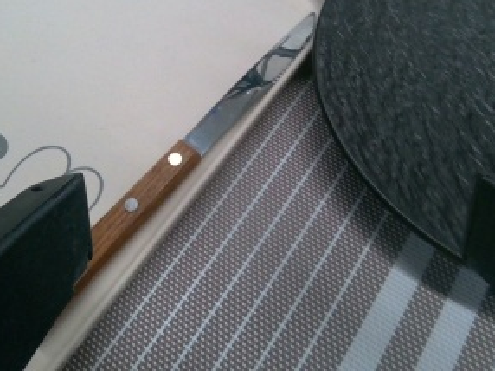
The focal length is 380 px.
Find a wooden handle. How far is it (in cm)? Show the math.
Location: (139, 201)
Opposite edges: (117, 203), (140, 224)
Span in pixels = √((140 − 117)² + (224 − 203)²) = 31 px
Real span ≈ 1.3 cm
Depth = focal length × real span ÷ span in pixels = 380 × 1.3 ÷ 31 = 15.9 cm
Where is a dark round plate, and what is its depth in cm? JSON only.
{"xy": [461, 39], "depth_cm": 18.4}
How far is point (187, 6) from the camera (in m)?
0.222
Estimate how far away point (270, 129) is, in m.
0.183
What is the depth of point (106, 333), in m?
0.148
